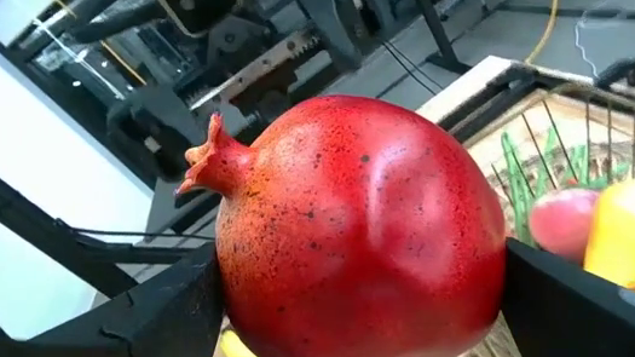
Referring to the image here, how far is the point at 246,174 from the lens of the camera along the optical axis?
0.092m

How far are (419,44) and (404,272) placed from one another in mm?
3420

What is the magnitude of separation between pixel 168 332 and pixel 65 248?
1.920 ft

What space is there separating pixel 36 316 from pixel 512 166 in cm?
315.3

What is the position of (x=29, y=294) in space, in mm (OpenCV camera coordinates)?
(-1948, 787, 2640)

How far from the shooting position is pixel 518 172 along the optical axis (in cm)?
45.0

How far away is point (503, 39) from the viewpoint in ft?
8.188

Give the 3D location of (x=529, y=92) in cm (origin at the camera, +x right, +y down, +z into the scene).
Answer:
(34.0, -13.8, 62.1)

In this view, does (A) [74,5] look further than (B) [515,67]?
Yes

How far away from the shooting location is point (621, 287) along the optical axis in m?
0.073

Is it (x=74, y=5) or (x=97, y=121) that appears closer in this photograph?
(x=74, y=5)

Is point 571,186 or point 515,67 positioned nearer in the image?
point 571,186

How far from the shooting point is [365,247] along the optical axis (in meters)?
0.079

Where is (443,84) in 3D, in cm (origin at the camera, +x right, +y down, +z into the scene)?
(81.4, -60.8, 252.4)

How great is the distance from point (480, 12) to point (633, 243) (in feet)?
10.376

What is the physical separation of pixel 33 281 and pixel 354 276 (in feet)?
11.061

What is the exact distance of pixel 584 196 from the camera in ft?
1.120

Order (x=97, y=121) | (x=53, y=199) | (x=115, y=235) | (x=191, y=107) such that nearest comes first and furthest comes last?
(x=191, y=107) < (x=115, y=235) < (x=53, y=199) < (x=97, y=121)

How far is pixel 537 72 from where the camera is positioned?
0.626 meters

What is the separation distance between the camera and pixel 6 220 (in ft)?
1.701

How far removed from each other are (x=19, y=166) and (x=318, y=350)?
339.5cm

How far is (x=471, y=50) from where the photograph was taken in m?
2.644

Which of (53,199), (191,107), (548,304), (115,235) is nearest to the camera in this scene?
(548,304)
